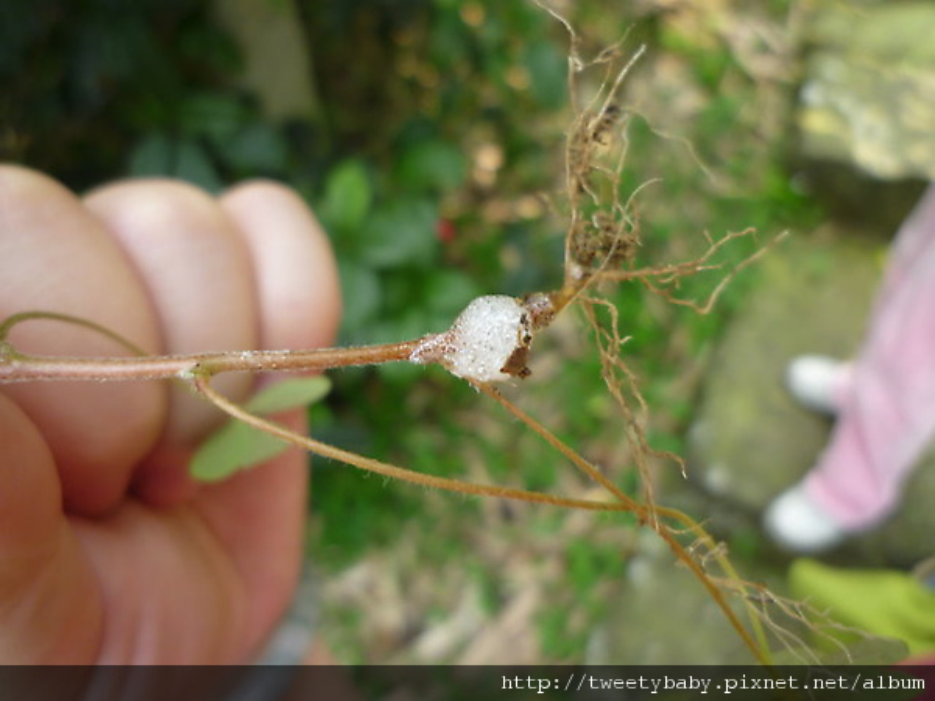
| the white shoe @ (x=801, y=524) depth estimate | 4.3 feet |
